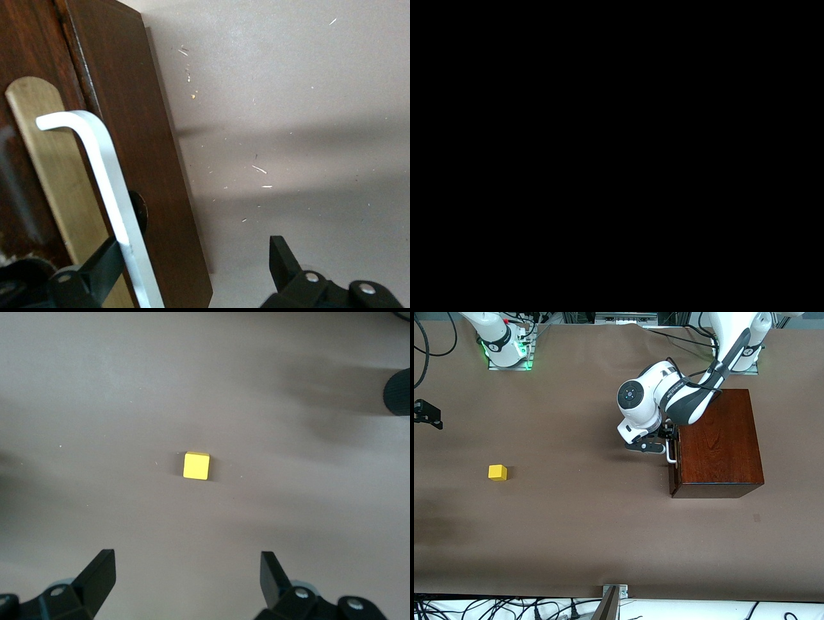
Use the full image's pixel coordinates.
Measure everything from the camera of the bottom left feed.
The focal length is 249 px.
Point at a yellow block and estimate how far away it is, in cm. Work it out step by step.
Pixel: (197, 467)
Edge pixels: (195, 479), (197, 453)
Apparent span = sqrt((197 - 195)^2 + (479 - 453)^2) = 26 px
Physical span: about 5.4 cm
Depth = focal length * physical span / apparent span = 249 * 5.4 / 26 = 51.7 cm
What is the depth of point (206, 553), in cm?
59.7
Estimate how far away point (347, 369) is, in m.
0.519
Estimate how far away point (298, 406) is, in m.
0.533
